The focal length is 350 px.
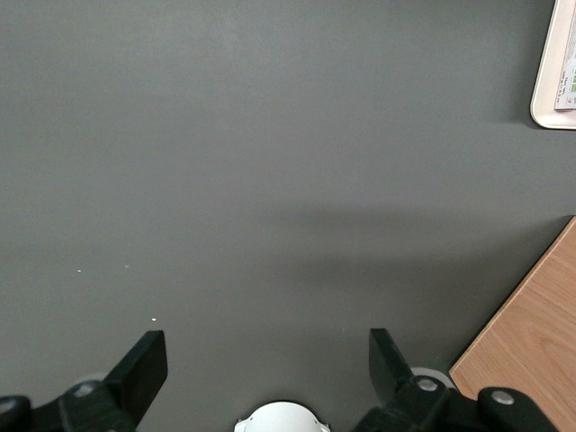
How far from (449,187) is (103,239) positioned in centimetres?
56.1

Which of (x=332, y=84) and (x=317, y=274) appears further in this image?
(x=317, y=274)

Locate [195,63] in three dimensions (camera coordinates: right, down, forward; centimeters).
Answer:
(-13.4, -22.2, 49.0)

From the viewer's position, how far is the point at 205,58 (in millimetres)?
488

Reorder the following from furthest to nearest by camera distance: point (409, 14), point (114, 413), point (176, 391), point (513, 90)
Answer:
point (176, 391) → point (513, 90) → point (409, 14) → point (114, 413)

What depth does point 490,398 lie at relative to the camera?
0.312 feet

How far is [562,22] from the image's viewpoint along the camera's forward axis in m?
0.475

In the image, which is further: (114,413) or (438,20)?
(438,20)

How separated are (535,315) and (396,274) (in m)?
0.208

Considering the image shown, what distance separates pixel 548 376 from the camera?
458mm

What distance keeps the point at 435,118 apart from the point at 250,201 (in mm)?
304

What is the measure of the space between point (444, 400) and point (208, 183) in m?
0.488

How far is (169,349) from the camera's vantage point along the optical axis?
633 mm

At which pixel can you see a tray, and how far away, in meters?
(545, 86), 0.499 meters

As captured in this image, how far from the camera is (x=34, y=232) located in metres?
0.564

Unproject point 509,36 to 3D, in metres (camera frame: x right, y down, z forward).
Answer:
(0.304, -0.256, 0.482)

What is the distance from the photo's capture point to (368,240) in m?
0.572

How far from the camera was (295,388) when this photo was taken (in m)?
0.660
